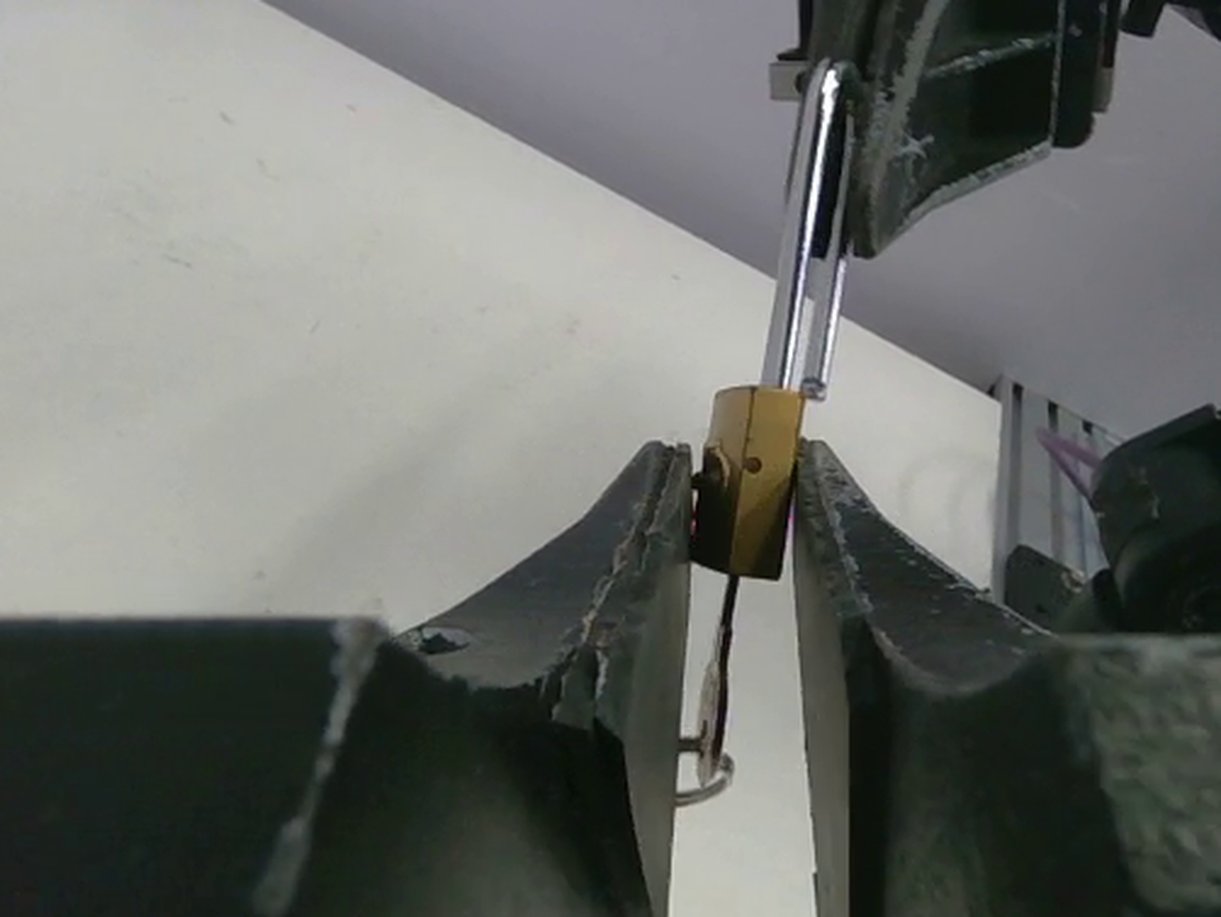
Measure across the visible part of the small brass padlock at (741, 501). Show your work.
Physical size ≈ 2.6 cm
Edge pixels: (731, 574), (757, 386)
Size in pixels = sqrt((757 - 731)^2 + (574 - 386)^2) = 190 px
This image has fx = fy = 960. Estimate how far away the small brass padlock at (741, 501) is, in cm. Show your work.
Depth = focal length * physical size / size in pixels = 960 * 2.6 / 190 = 13.1 cm
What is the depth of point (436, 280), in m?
0.504
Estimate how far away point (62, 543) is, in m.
0.303
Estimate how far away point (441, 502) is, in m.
0.384
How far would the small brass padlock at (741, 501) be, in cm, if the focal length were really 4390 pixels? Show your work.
Depth = focal length * physical size / size in pixels = 4390 * 2.6 / 190 = 60.1 cm
